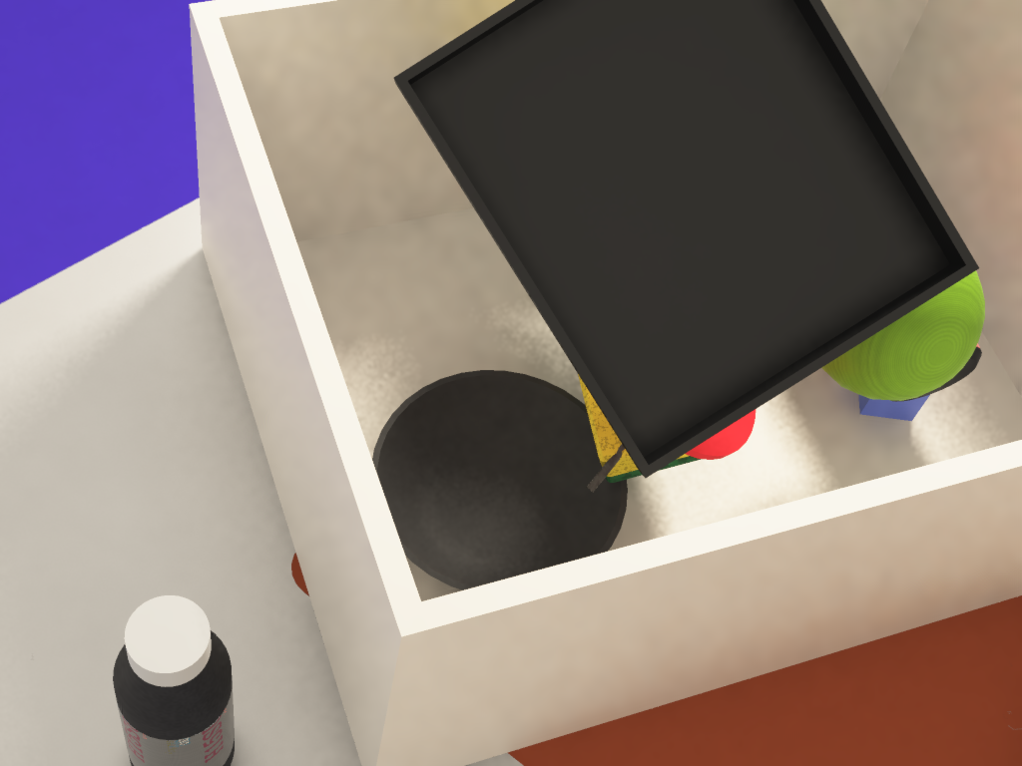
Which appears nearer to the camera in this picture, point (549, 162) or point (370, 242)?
point (549, 162)

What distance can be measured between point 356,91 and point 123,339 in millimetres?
171

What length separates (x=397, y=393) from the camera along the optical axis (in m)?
0.751

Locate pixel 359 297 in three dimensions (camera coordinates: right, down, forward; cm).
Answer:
(-7.8, -4.4, 77.9)

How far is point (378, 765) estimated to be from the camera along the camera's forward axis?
2.016ft

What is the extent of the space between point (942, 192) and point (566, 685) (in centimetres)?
38.1

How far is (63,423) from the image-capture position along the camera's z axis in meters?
0.720

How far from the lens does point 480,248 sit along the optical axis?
806 millimetres

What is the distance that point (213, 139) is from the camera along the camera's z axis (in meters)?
0.664

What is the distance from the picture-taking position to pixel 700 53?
604 mm

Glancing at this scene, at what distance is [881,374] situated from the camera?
65.8cm

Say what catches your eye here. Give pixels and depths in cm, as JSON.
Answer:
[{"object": "bottle", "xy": [175, 687], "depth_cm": 54.9}]

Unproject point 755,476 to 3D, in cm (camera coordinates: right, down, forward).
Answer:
(12.1, 4.6, 75.4)

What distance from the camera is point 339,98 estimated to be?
27.96 inches

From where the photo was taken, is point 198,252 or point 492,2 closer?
point 492,2

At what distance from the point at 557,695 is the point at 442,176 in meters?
0.295

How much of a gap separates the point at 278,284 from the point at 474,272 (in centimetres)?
22.7

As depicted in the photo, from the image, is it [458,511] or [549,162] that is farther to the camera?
[458,511]
